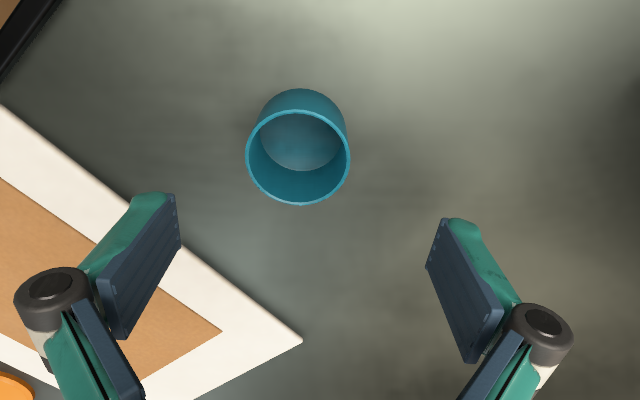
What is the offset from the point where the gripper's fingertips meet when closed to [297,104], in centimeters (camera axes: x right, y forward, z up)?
(-0.9, 8.4, 7.1)

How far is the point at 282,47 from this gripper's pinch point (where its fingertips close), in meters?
0.156

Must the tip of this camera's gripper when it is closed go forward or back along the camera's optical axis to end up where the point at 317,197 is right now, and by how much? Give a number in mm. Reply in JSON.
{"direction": "forward", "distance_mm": 111}

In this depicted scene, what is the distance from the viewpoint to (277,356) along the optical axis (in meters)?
0.419

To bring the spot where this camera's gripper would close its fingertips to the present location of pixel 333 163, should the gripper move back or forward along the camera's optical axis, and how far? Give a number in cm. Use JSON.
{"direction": "forward", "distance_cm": 13.6}

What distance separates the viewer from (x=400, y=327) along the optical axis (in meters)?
0.390

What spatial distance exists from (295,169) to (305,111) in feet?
0.263

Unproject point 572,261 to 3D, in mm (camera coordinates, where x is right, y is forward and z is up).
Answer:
(241, 339, -59)

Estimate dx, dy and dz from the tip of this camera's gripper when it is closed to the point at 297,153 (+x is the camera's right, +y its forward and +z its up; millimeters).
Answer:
(-13, 143, 48)

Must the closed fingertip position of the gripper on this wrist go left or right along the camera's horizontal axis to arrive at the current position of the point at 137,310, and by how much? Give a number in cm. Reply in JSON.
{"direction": "left", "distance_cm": 4.9}

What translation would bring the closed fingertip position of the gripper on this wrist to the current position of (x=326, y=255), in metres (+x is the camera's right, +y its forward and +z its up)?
(0.011, 0.201, -0.041)

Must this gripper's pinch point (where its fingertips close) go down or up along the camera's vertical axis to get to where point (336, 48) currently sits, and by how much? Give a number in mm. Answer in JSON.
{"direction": "up", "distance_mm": 114}

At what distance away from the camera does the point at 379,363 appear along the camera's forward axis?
425 mm

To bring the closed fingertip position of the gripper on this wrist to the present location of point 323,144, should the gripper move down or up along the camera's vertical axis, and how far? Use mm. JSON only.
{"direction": "up", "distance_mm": 54}

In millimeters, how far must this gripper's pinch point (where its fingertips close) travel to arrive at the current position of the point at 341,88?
151

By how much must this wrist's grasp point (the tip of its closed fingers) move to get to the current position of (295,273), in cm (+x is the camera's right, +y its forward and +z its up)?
(-1.9, 21.3, -6.0)

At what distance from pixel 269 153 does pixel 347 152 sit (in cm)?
7.8

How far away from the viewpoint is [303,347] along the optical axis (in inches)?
16.13

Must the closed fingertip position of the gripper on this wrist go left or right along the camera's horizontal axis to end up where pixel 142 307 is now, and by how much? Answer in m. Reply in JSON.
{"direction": "left", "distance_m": 0.050}

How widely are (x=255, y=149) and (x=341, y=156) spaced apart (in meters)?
0.062
